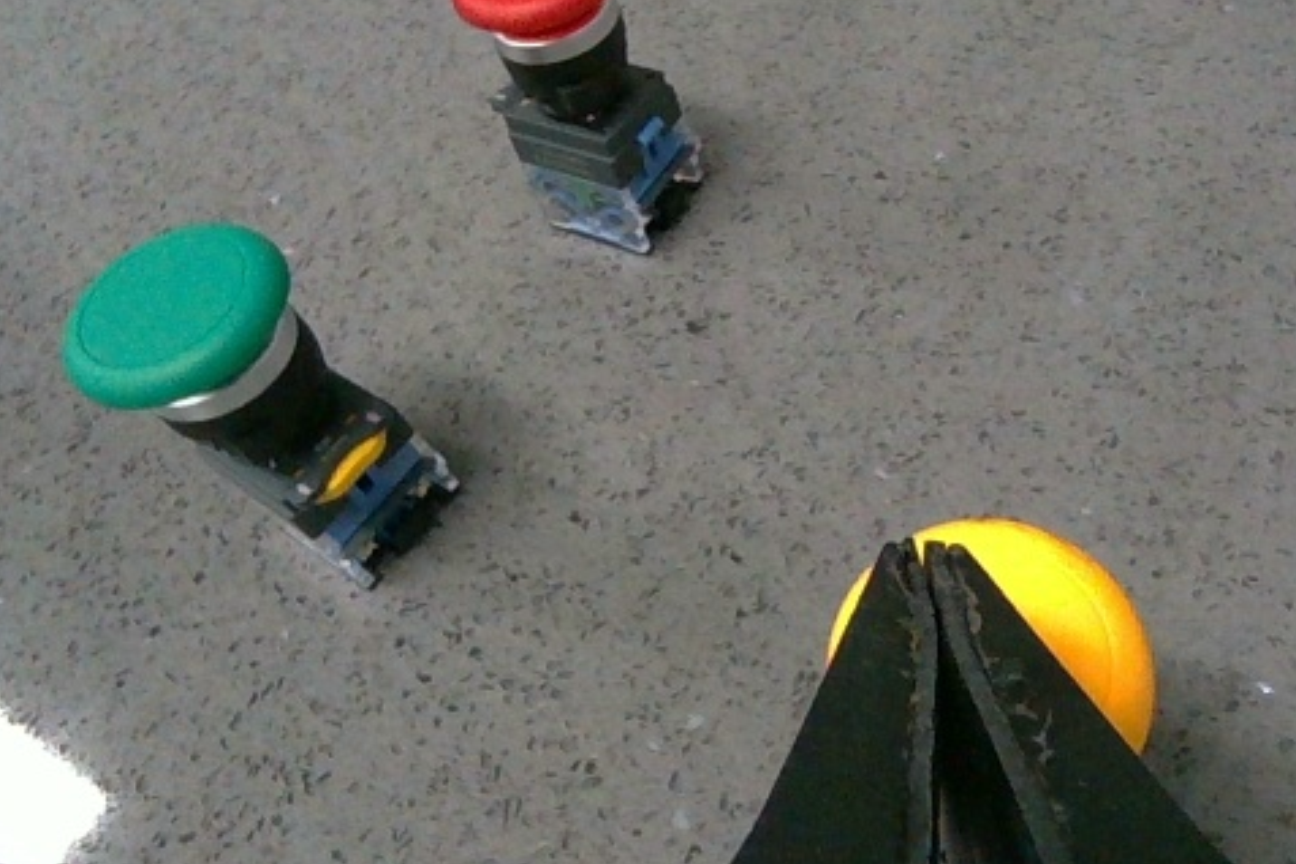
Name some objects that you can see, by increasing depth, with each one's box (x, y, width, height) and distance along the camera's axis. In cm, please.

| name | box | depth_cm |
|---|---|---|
| green push button | [62, 223, 229, 187] | 18.5 |
| yellow push button | [318, 429, 71, 76] | 20.9 |

